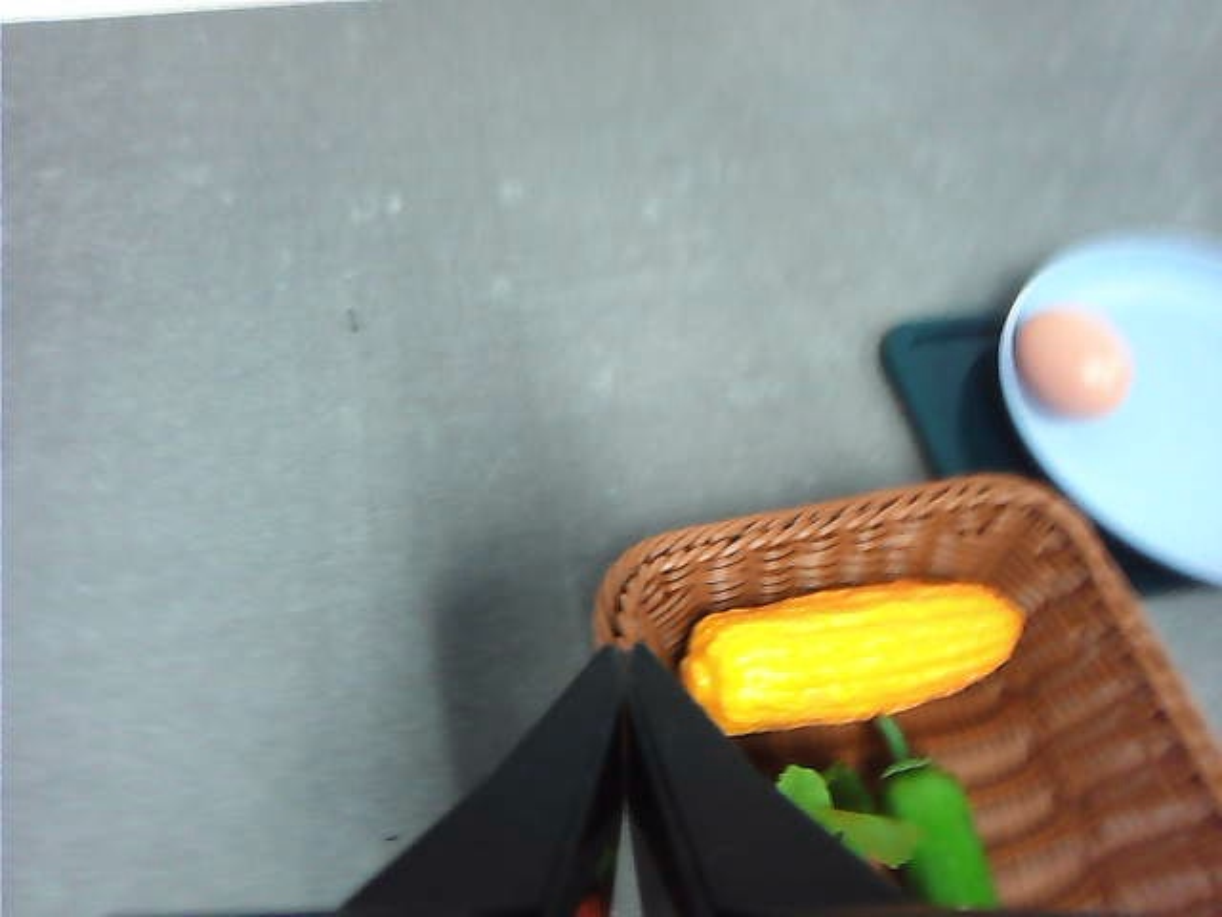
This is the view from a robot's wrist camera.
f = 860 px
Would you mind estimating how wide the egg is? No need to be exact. 0.06m
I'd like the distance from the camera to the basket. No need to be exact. 0.33m
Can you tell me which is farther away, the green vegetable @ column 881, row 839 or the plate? the plate
